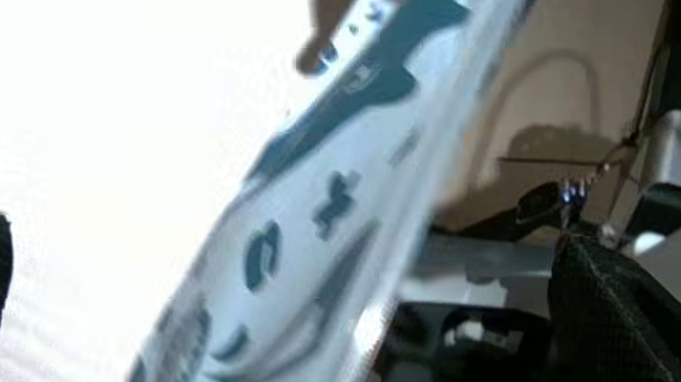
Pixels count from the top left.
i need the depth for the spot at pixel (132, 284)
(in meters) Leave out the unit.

0.324

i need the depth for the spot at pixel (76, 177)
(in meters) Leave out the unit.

0.336

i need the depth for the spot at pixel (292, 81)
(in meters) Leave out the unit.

0.372

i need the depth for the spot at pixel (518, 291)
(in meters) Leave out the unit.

0.925

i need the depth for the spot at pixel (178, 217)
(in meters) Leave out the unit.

0.338

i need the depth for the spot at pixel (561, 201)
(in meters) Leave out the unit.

0.689

